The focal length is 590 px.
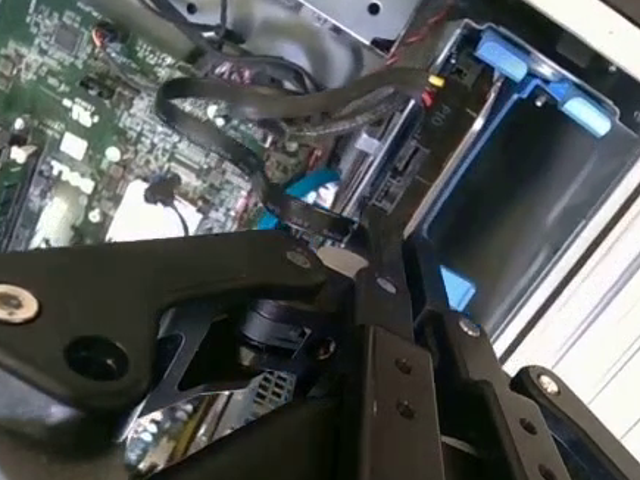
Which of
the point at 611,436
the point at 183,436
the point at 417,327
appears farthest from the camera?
the point at 183,436

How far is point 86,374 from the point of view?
0.238 ft

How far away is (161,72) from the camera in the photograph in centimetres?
33.4

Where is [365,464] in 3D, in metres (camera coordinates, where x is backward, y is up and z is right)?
(-0.070, -0.028, 0.006)

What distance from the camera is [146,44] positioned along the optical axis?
33.1 cm

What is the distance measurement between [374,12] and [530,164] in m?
0.098

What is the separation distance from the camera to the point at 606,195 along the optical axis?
181 millimetres

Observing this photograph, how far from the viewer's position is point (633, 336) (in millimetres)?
358

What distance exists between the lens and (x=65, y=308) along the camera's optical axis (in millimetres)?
76

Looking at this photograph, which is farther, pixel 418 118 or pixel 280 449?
pixel 418 118

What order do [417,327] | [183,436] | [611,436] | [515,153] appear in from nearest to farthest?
[611,436] → [417,327] → [515,153] → [183,436]

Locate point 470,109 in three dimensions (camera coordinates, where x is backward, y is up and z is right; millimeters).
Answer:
(-190, 43, 49)

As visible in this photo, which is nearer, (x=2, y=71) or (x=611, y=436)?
(x=611, y=436)

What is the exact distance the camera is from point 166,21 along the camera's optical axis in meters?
0.331

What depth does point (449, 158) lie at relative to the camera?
0.644 ft

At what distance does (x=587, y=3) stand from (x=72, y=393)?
0.524 ft

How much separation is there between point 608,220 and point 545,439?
0.113 m

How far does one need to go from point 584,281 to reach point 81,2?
0.331 metres

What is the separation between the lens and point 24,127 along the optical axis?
35.2cm

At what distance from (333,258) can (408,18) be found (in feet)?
0.462

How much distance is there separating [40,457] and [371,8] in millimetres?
209

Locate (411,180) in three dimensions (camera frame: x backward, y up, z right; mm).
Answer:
(-201, 20, 32)

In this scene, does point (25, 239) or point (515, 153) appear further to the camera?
point (25, 239)
